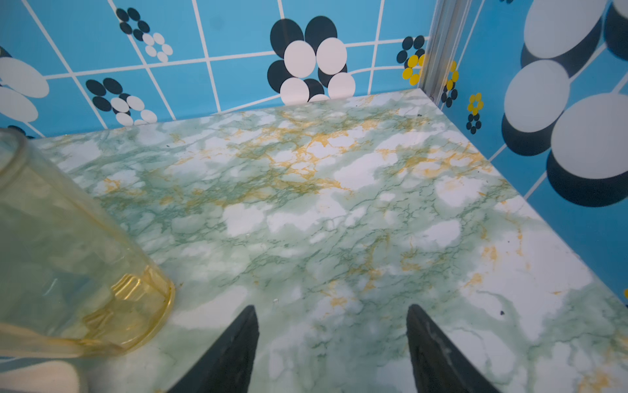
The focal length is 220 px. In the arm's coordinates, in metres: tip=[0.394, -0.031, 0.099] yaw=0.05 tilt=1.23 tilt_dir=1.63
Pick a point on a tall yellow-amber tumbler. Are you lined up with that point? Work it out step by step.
Tall yellow-amber tumbler: at (88, 295)
Going straight down, the gripper lands at: (332, 356)
Error right in the image ≈ -0.135 m
Error up in the image ≈ 0.019 m
Image right, in the arm's axes = (cos(yaw), sin(yaw)) = (cos(0.05), sin(0.05)) = (0.999, 0.050)
Image up, in the arm's axes = (-sin(yaw), cos(yaw)) = (-0.050, 0.999)
Move = error right * image right + error up * image up = -0.135 * (0.999, 0.050) + 0.019 * (-0.050, 0.999) = (-0.136, 0.012) m
Target = tip + move = (0.394, -0.031) + (-0.136, 0.012) = (0.258, -0.019) m
Distance to move = sqrt((-0.136)^2 + 0.012^2) = 0.137 m
Lined up (within 0.02 m)? 0.137 >= 0.02, so no
